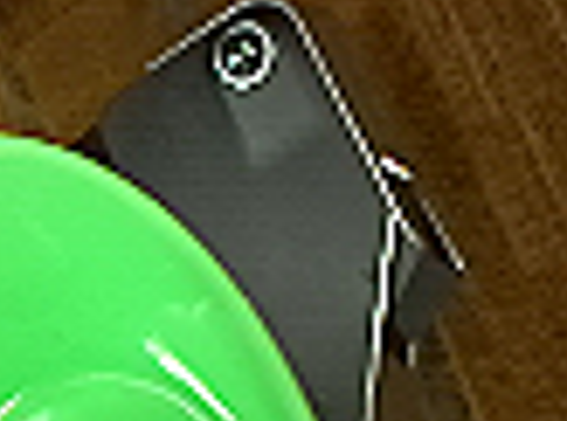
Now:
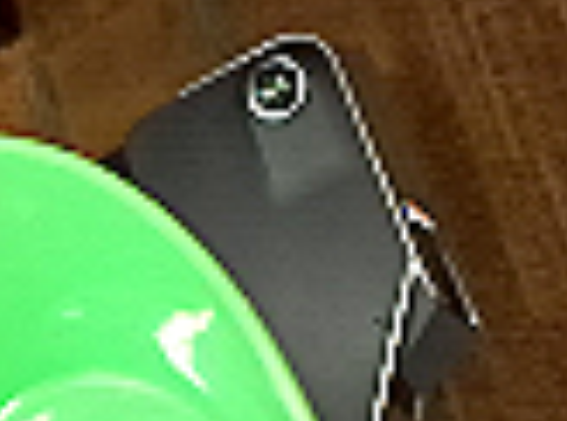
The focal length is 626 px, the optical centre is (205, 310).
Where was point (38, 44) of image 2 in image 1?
[3, 42]
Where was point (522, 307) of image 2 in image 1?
[514, 266]
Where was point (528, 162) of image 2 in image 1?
[510, 123]
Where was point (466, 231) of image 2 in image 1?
[453, 194]
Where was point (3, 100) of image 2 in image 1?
out of view
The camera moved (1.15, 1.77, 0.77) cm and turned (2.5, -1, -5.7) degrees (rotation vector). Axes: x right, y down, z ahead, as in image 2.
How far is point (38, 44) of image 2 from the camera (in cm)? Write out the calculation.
Match in image 1: (3, 42)
Lens distortion: small
Corrected for the turn = (3, 42) rotated by (-2.5, 1, 5.7) degrees = (44, 57)
Shift in y = 57 - 44 = 13 px
Pixels from centre = 57 - 310 = -253 px
Depth = (focal length * move down - pixels from centre * move ahead) / shift = (626 * 1.77 - (-253) * 0.77) / 13 = (1108.02 - (-194.81)) / 13 = 1302.83 / 13 = 100.2 cm
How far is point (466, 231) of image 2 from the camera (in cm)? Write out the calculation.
Match in image 1: (453, 194)
Lens distortion: small
Corrected for the turn = (453, 194) rotated by (-2.5, 1, 5.7) degrees = (473, 247)
Shift in y = 247 - 231 = 16 px
Pixels from centre = 247 - 310 = -63 px
Depth = (focal length * move down - pixels from centre * move ahead) / shift = (626 * 1.77 - (-63) * 0.77) / 16 = (1108.02 - (-48.51)) / 16 = 1156.53 / 16 = 72.3 cm
